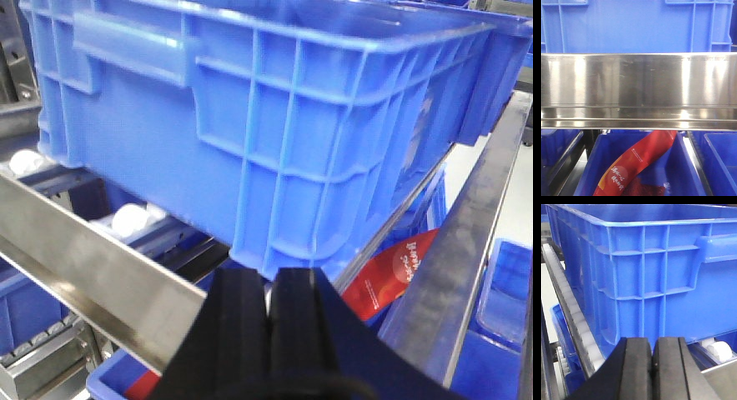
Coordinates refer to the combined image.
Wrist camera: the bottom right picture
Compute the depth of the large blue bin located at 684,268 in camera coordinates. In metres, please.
0.281
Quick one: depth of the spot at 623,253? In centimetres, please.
24.5
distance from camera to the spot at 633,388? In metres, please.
0.079
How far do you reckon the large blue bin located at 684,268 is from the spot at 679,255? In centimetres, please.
1.7
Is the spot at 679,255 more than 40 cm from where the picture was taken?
Nope.
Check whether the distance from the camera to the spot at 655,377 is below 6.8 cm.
Nope.
